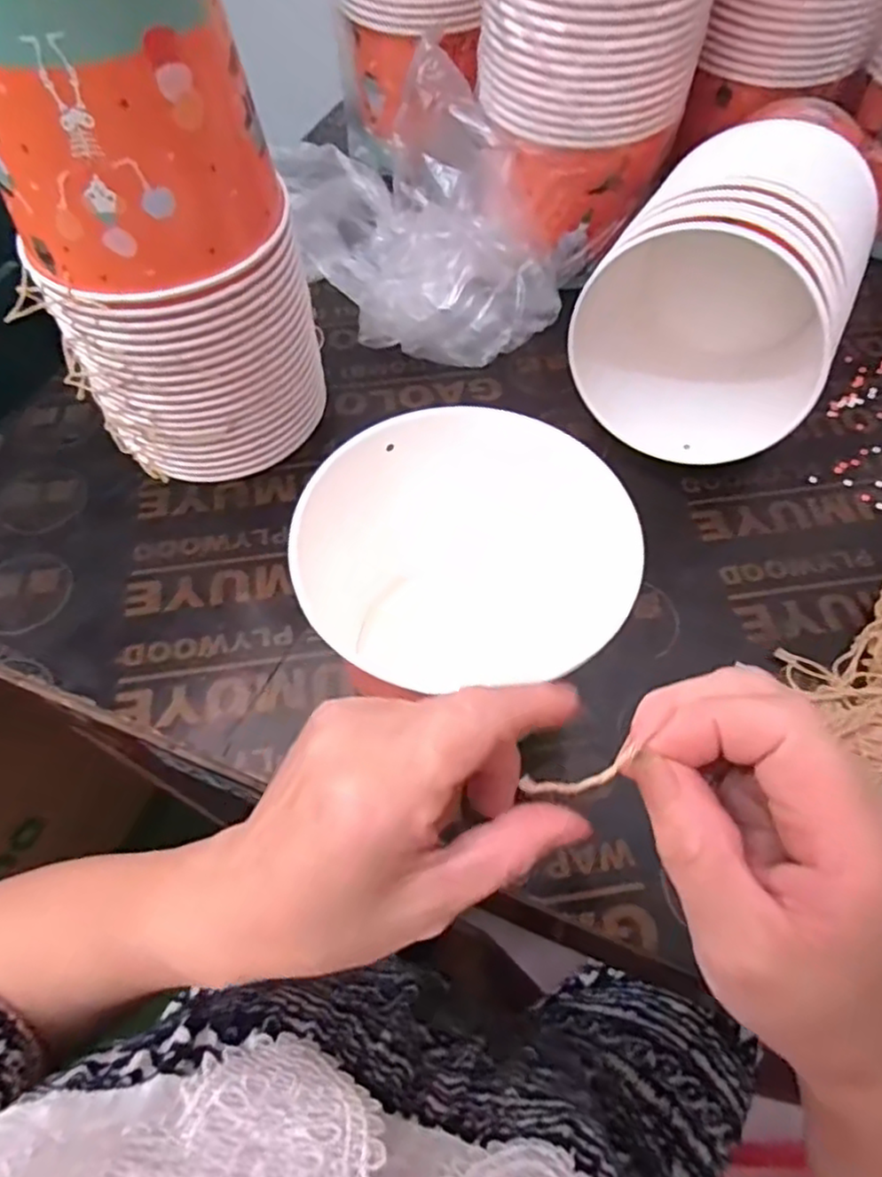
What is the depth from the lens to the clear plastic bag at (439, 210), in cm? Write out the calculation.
Edges: (414, 58), (555, 320)
Physical size across the line of sight ≈ 24.7 cm
Size in the image = √((555 - 414)² + (320 - 58)²) = 298 px
Focal length ≈ 680 px
Depth = focal length · physical size / size in the image = 680 · 24.7 / 298 = 56.4 cm
